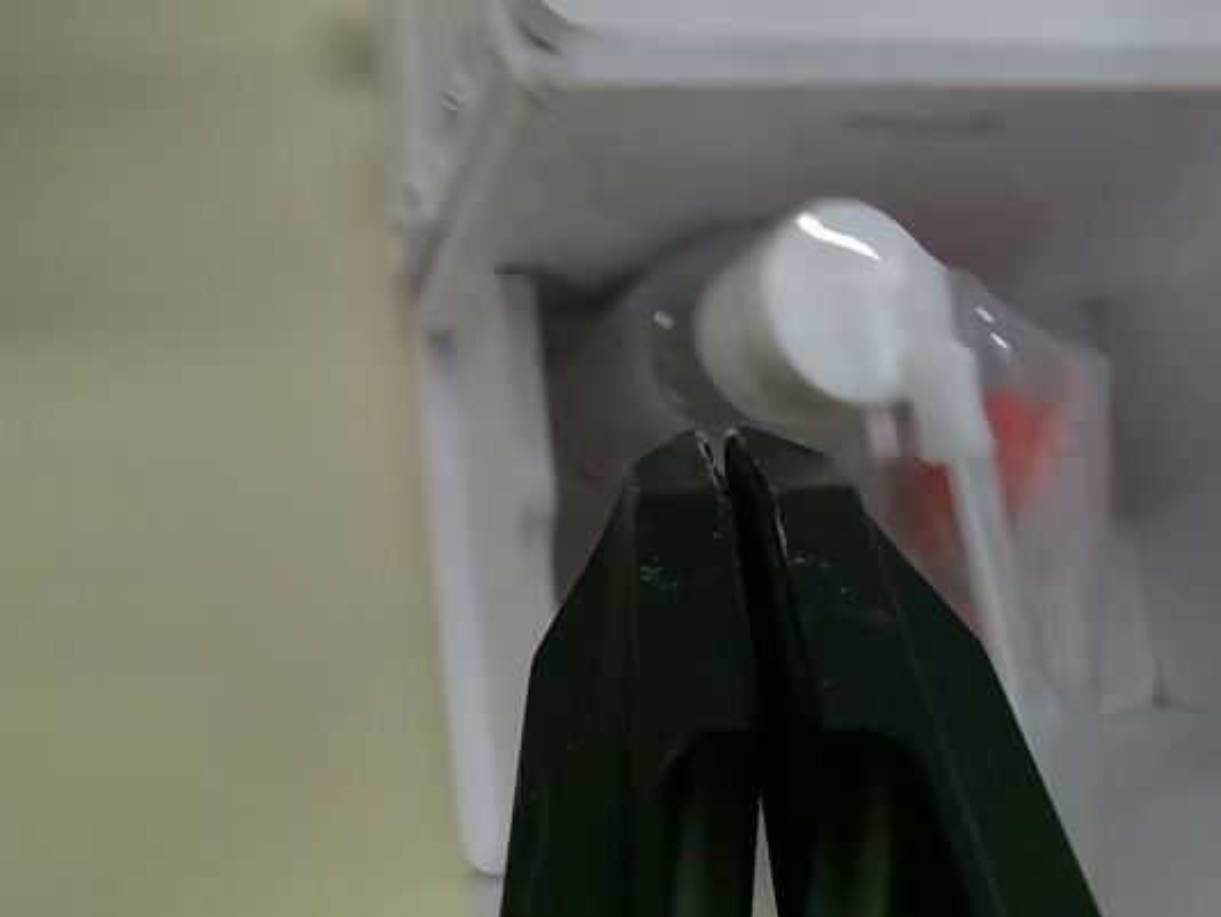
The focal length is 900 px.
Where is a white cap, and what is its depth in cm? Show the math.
Position in the image: (826, 321)
Edges: (706, 290), (957, 342)
Apparent size = sqrt((957 - 706)**2 + (342 - 290)**2) = 256 px
Real size ~ 3.1 cm
Distance from the camera = focal length * real size / apparent size = 900 * 3.1 / 256 = 10.9 cm
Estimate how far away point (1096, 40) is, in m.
0.100
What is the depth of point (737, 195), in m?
0.116
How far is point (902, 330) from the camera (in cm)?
10.1
